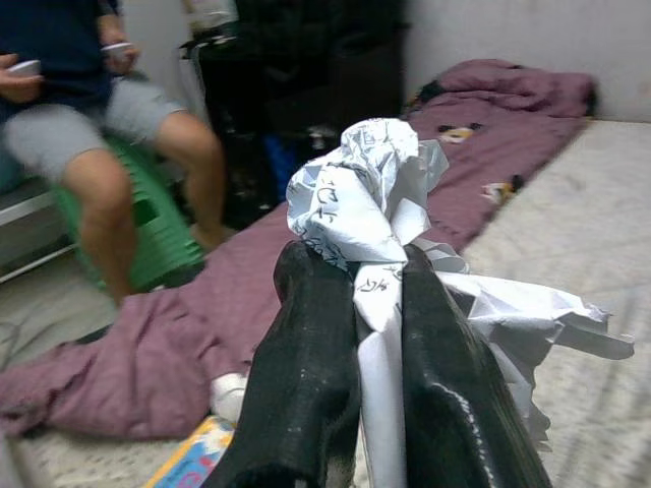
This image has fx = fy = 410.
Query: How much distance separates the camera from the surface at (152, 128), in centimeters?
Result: 105.0 cm.
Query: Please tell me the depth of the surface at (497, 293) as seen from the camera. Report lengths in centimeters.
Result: 9.4 cm.
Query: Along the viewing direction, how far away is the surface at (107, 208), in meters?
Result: 0.917 m.
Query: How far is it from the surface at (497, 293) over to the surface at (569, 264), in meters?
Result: 0.649 m.
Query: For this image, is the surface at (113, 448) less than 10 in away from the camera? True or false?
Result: False.
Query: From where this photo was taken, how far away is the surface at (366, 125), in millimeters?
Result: 99 mm.
